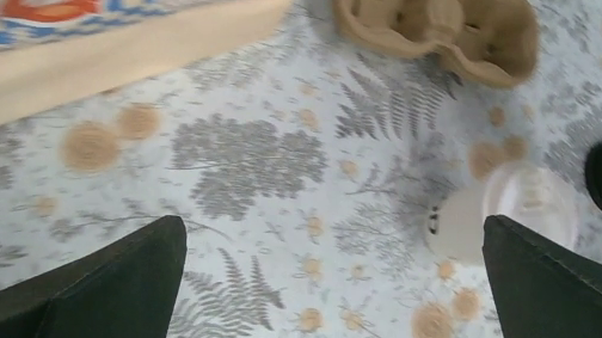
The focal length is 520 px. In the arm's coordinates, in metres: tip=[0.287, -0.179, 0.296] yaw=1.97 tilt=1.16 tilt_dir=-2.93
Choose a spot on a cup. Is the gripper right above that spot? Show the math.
Cup: at (522, 192)
Where the gripper would land: (204, 258)
Gap right in the image ≈ 0.214 m
Gap up in the image ≈ 0.047 m
Image right, in the arm's axes = (cos(yaw), sin(yaw)) = (cos(1.97), sin(1.97)) = (-0.389, 0.921)
Image up, in the arm's axes = (-sin(yaw), cos(yaw)) = (-0.921, -0.389)
Move = gap right × image right + gap up × image up = 0.214 × (-0.389, 0.921) + 0.047 × (-0.921, -0.389) = (-0.127, 0.179) m
Target = tip + move = (0.287, -0.179) + (-0.127, 0.179) = (0.160, 0.000) m
Distance to move = √((-0.127)² + 0.179²) = 0.219 m
Lined up (within 0.02 m)? 0.219 ≥ 0.02, so no
